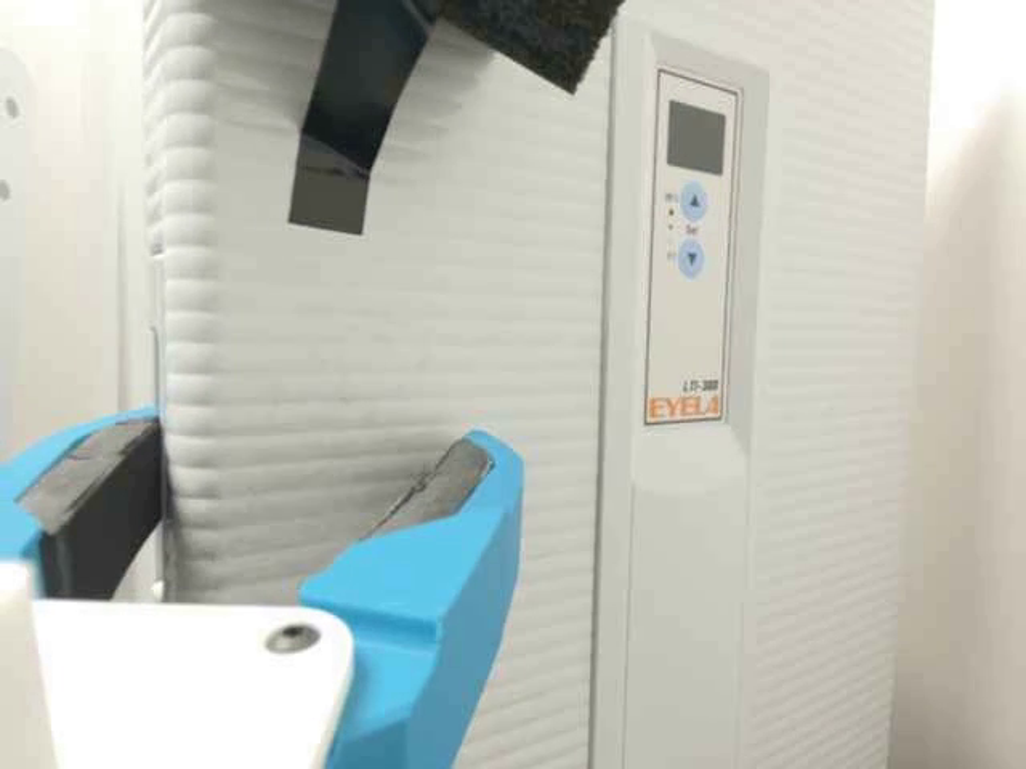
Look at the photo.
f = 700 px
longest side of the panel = 10.2 centimeters.
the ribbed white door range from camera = 16.2 centimeters.
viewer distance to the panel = 21.6 centimeters.
